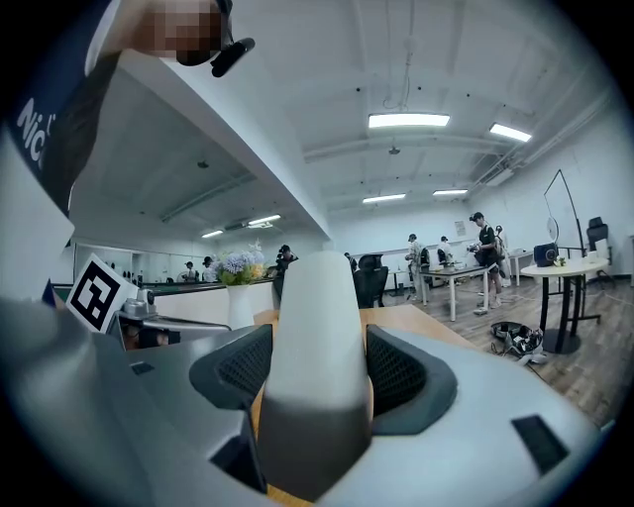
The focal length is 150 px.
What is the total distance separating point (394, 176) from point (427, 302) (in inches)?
137.37

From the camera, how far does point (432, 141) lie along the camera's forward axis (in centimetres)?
227.6

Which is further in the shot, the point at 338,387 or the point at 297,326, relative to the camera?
the point at 297,326

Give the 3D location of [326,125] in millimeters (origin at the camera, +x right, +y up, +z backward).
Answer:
(144, 2348, -2249)

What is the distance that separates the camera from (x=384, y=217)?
4.88 meters

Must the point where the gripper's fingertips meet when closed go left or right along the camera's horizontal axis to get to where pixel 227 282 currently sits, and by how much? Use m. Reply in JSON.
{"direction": "left", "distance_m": 0.277}

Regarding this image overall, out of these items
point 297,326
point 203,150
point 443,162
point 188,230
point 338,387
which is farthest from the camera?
point 188,230

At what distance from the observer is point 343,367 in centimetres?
7.1

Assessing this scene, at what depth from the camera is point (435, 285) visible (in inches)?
157.21

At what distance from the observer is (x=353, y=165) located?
11.031 feet

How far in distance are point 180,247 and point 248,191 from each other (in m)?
3.92

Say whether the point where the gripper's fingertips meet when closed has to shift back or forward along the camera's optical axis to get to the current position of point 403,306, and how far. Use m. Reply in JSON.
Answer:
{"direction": "forward", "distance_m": 0.715}

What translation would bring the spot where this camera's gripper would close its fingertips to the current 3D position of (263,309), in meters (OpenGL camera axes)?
(-0.393, -0.351, -0.903)

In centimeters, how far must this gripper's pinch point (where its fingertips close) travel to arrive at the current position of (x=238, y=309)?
43.8

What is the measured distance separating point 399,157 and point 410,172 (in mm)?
824

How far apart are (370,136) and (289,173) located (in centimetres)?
194.6

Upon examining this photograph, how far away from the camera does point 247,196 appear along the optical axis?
154.94 inches

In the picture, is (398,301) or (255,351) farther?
(398,301)

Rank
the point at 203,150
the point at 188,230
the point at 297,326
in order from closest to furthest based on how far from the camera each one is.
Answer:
the point at 297,326 < the point at 203,150 < the point at 188,230

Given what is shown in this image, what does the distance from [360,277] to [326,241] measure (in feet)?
12.41

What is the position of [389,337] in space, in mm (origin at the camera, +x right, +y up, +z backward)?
(37, -43, -67)

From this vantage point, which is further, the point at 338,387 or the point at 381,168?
the point at 381,168

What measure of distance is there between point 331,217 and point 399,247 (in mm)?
2594

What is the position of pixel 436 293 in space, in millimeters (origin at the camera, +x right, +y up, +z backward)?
(3239, -1104, -3435)

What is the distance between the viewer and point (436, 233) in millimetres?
4283

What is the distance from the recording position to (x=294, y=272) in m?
0.11

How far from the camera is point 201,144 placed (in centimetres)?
192.8
